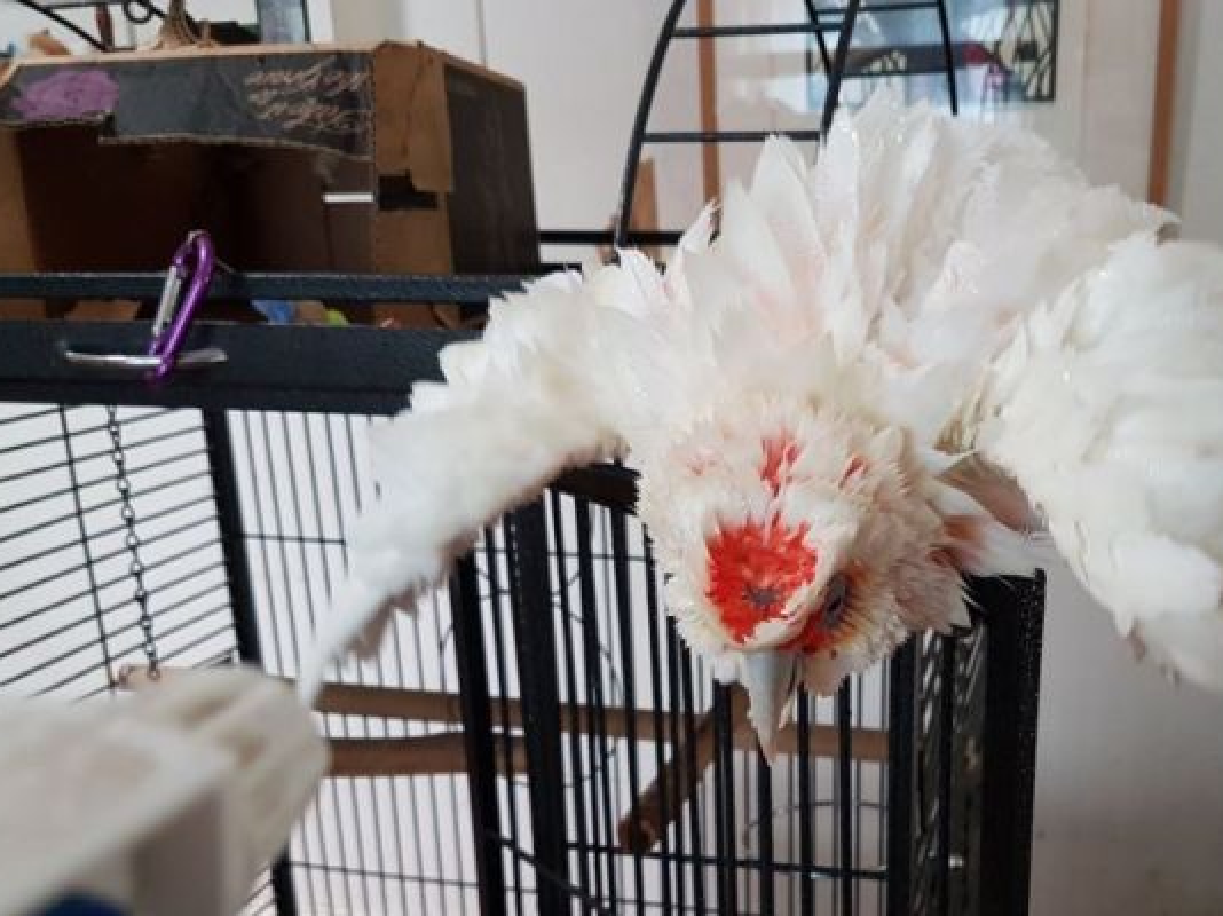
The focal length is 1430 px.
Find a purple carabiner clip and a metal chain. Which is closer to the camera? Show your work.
Purple carabiner clip: at (182, 301), depth ≈ 59.9 cm
Metal chain: at (133, 546), depth ≈ 93.0 cm
Compare the depths: 59.9 < 93.0
Answer: purple carabiner clip
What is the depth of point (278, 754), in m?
0.282
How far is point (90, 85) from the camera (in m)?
0.615
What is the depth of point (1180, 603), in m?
0.382
